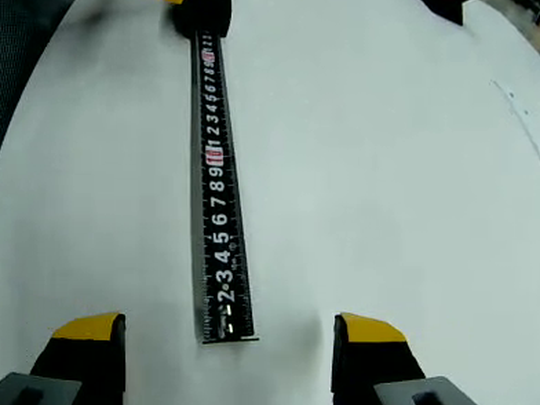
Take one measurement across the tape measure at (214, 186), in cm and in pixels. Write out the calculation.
Actual size ≈ 2.4 cm
Edge pixels: (195, 188), (238, 185)
Apparent size = √((238 − 195)² + (188 − 185)²) = 43 px
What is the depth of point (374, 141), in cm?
19.5
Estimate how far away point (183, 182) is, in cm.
17.4
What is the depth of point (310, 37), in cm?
25.3
